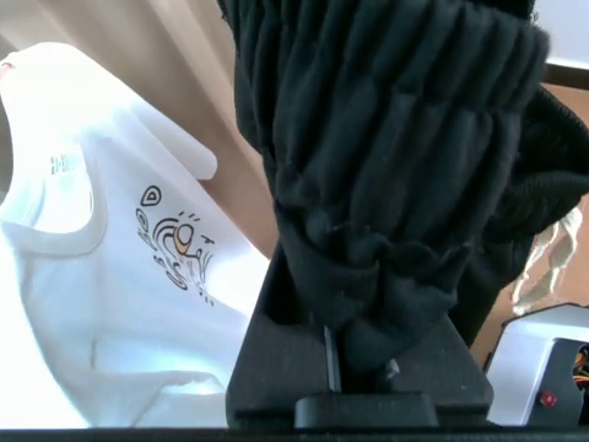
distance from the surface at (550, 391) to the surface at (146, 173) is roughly 91.7 centimeters
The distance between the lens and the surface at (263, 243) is 118.4 centimeters.
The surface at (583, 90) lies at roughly 143.2 centimeters from the camera.
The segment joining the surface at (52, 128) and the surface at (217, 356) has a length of 32.7 centimeters.
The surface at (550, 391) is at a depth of 84.2 centimeters.
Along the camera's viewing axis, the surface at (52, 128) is 39.8 centimeters out.
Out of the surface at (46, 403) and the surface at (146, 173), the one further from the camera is the surface at (146, 173).
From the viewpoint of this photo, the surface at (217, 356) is 52.2 centimeters away.
